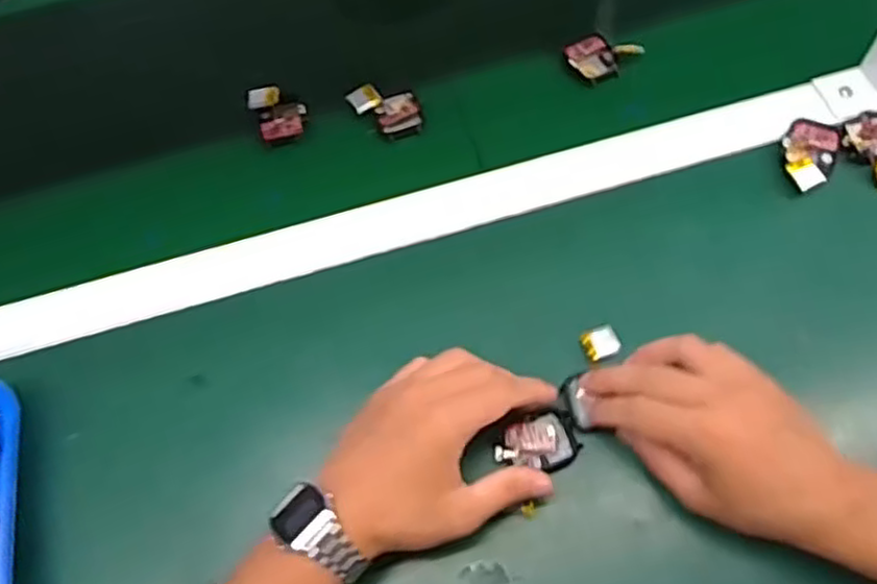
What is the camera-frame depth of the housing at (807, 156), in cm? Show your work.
Opposite edges: (803, 118), (803, 193)
True size across the view ≈ 5.4 cm
Size in pixels = 193 - 118 = 75 px
Focal length ≈ 710 px
Distance = focal length · true size / size in pixels = 710 · 5.4 / 75 = 51.1 cm
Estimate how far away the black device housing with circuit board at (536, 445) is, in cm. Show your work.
Opposite edges: (494, 444), (580, 444)
True size across the view ≈ 5.2 cm
Size in pixels = 580 - 494 = 86 px
Distance = focal length · true size / size in pixels = 710 · 5.2 / 86 = 42.9 cm
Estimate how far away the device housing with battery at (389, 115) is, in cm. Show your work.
Opposite edges: (347, 102), (423, 116)
True size across the view ≈ 6.1 cm
Size in pixels = √((423 - 347)² + (116 - 102)²) = 77 px
Distance = focal length · true size / size in pixels = 710 · 6.1 / 77 = 56.2 cm
